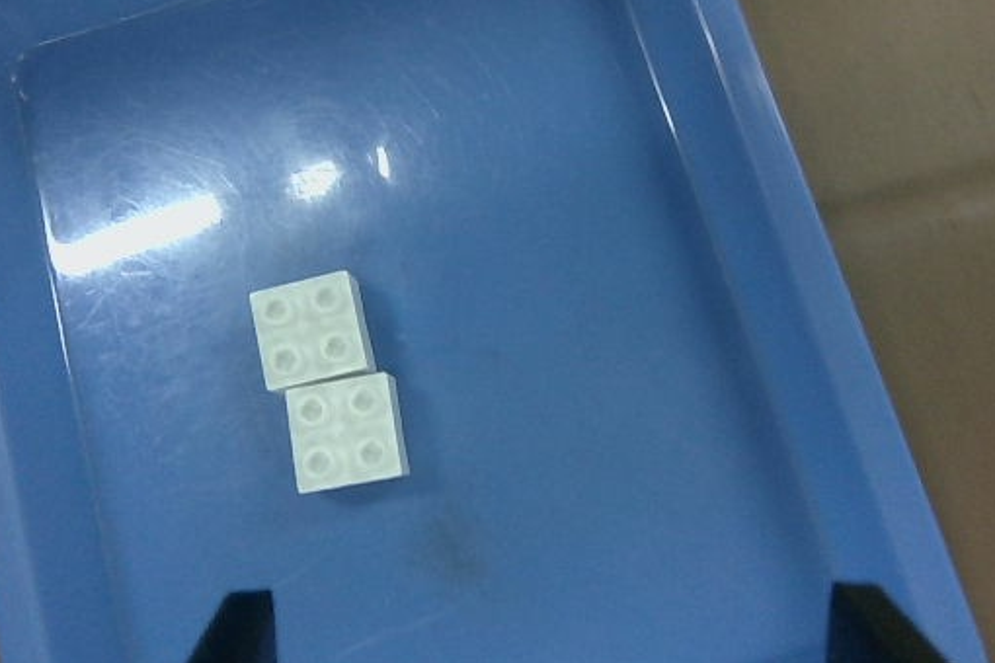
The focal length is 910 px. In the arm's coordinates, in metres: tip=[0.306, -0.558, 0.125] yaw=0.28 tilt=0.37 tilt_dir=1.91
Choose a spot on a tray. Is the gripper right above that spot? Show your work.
Tray: at (434, 55)
Spot straight below the gripper: (532, 568)
Error right in the image: about -0.030 m
Error up in the image: about 0.172 m
Image right, in the arm's axes = (cos(yaw), sin(yaw)) = (cos(0.28), sin(0.28)) = (0.961, 0.276)
Image up, in the arm's axes = (-sin(yaw), cos(yaw)) = (-0.276, 0.961)
Move = error right * image right + error up * image up = -0.030 * (0.961, 0.276) + 0.172 * (-0.276, 0.961) = (-0.076, 0.157) m
Goal = tip + move = (0.306, -0.558) + (-0.076, 0.157) = (0.230, -0.401) m
Distance to move = sqrt((-0.076)^2 + 0.157^2) = 0.174 m
Lined up (within 0.02 m)? 0.174 >= 0.02, so no
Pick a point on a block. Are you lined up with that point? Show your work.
Block: at (344, 422)
Spot straight below the gripper: (532, 568)
Error right in the image: about -0.056 m
Error up in the image: about 0.044 m
Image right, in the arm's axes = (cos(yaw), sin(yaw)) = (cos(0.28), sin(0.28)) = (0.961, 0.276)
Image up, in the arm's axes = (-sin(yaw), cos(yaw)) = (-0.276, 0.961)
Move = error right * image right + error up * image up = -0.056 * (0.961, 0.276) + 0.044 * (-0.276, 0.961) = (-0.066, 0.027) m
Goal = tip + move = (0.306, -0.558) + (-0.066, 0.027) = (0.240, -0.531) m
Distance to move = sqrt((-0.066)^2 + 0.027^2) = 0.071 m
Lined up (within 0.02 m)? 0.071 >= 0.02, so no
